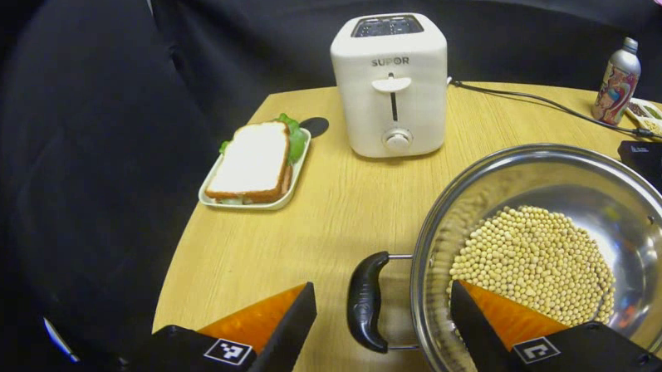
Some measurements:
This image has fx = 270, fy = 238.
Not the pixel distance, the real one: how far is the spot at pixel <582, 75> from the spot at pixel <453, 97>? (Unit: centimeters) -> 38.1
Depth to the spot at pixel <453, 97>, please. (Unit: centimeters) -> 39.3
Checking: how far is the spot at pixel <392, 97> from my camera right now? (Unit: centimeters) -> 24.6
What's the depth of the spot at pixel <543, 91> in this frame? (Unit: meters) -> 0.358
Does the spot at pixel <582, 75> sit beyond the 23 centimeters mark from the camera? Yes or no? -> Yes
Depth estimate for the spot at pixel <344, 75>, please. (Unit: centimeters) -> 24.2
